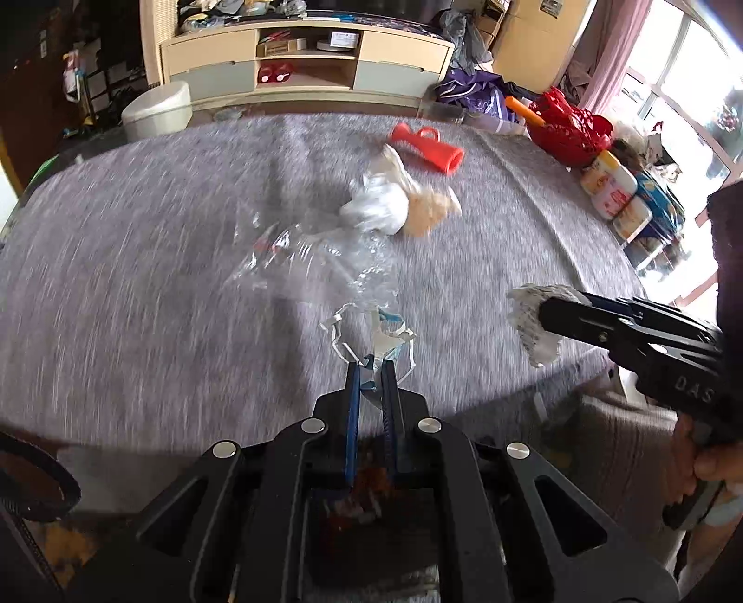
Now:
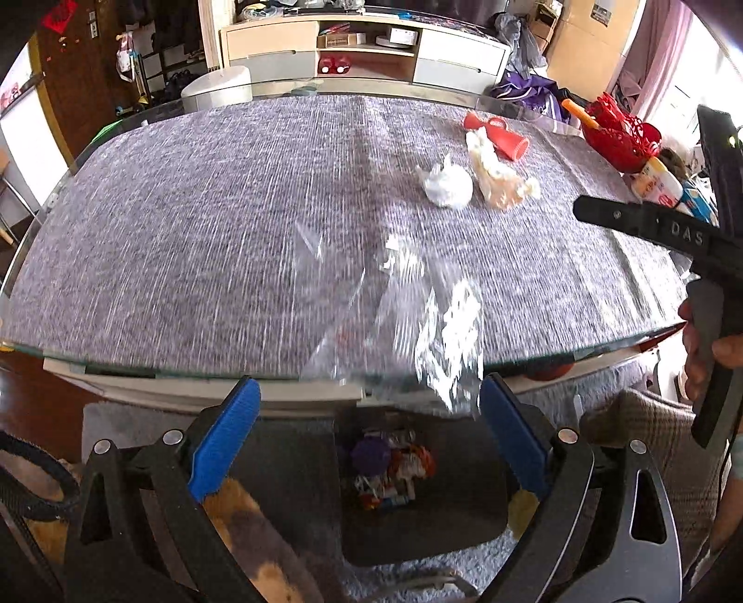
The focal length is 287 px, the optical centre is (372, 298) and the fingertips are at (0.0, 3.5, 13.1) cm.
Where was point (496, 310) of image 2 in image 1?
[418, 358]
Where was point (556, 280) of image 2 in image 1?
[491, 312]
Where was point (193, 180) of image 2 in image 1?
[112, 235]
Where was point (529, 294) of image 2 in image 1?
[458, 333]
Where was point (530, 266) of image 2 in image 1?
[460, 299]
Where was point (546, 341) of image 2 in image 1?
[478, 386]
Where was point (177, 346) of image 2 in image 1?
[113, 423]
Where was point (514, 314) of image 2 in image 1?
[440, 359]
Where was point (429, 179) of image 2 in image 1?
[343, 212]
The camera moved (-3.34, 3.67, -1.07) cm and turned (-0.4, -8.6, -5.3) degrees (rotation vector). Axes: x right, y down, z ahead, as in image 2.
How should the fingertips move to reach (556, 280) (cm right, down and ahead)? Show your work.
In image 1: (491, 312)
Lens distortion: too large to triangulate
Depth by eye: about 21.5 cm
Right of the camera: about 16.1 cm
Down from the camera: about -1.6 cm
Offset = (right, down, depth) - fingertips = (16.1, -1.6, 21.5) - (0.0, 3.5, 13.1) = (16.1, -5.1, 8.4) cm
Between the fingers? no
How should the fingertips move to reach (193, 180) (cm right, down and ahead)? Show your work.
In image 1: (112, 235)
Lens distortion: significant, but it mostly cancels in the depth
Without the rotation = (112, 235) rotated by (0.4, 8.6, 5.3) degrees = (187, 221)
Disparity in y = 221 - 180 = 41 px
Pixels from centre = 221 - 298 = -77 px
Depth = (focal length * move down - pixels from centre * move ahead) / disparity = (287 * 3.67 - (-77) * (-1.07)) / 41 = (1053.29 - 82.39) / 41 = 970.9 / 41 = 23.7 cm
Right of the camera: about -18.7 cm
Down from the camera: about -12.4 cm
Offset = (right, down, depth) - fingertips = (-18.7, -12.4, 23.7) - (0.0, 3.5, 13.1) = (-18.7, -15.9, 10.6) cm
Between the fingers? no
